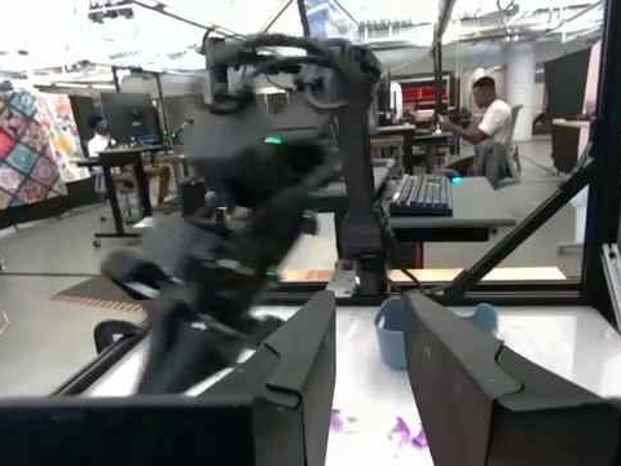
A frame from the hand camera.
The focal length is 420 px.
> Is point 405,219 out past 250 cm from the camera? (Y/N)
N
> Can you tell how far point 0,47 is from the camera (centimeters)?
504.9 cm
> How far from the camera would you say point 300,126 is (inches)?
15.2 in
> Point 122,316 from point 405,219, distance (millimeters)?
2381 mm
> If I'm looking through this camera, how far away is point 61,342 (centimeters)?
256.2 cm
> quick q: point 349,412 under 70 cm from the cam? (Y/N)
Y
